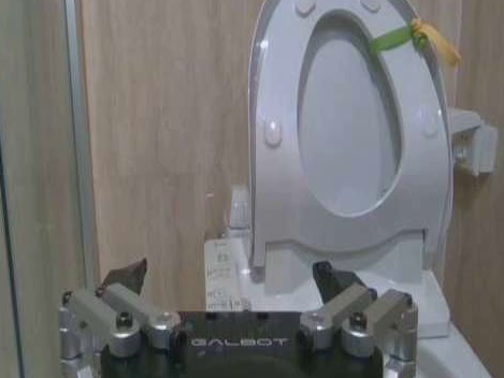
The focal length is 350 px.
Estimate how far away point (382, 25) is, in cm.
65.3
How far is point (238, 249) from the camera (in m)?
0.739
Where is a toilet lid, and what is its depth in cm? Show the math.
Location: (350, 171)
Edge pixels: (249, 108), (445, 103)
Size in the image = sqrt((445 - 249)^2 + (108 - 103)^2) = 196 px
Real size ≈ 36.1 cm
Distance = focal length * real size / size in the image = 350 * 36.1 / 196 = 64.5 cm
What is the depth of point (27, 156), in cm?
69.9
